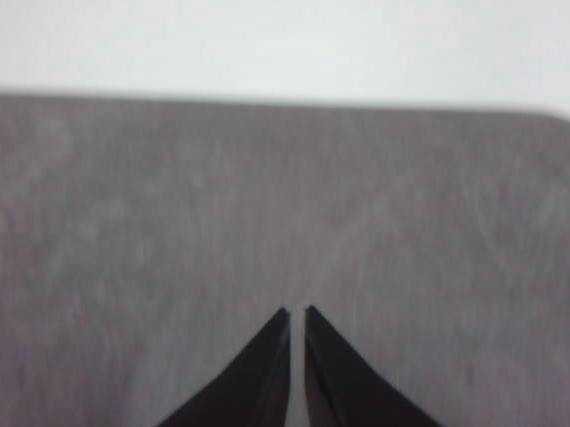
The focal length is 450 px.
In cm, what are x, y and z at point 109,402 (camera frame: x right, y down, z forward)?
(-9.1, 9.8, 23.7)

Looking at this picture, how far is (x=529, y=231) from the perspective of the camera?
0.406 metres

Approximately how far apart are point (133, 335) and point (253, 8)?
19.24 inches

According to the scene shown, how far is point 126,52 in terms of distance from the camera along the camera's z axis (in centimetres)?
64.3

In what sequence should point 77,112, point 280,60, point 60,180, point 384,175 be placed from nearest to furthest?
point 60,180 → point 384,175 → point 77,112 → point 280,60

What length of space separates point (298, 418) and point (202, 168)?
0.305 m

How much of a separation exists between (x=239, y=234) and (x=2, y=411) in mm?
199

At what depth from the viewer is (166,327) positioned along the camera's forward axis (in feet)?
0.934

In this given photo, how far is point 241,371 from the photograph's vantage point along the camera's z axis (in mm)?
88

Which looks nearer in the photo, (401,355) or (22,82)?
(401,355)

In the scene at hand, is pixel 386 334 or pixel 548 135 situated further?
pixel 548 135

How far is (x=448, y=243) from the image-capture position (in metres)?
0.383

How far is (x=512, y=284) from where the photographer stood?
340 millimetres

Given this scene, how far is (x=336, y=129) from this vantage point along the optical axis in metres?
0.608

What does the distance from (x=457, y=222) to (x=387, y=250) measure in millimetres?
89

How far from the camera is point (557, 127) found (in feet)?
2.198

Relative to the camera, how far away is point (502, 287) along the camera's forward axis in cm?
33.6

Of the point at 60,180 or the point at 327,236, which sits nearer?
the point at 327,236

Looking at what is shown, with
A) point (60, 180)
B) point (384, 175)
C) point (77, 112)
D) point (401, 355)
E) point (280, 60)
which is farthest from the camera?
point (280, 60)

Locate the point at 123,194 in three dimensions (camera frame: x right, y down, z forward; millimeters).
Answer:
(-150, -18, 423)

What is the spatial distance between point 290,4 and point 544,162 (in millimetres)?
385

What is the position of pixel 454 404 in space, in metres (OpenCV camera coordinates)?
(0.094, 0.106, 0.248)

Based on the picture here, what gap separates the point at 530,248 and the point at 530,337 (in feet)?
0.367
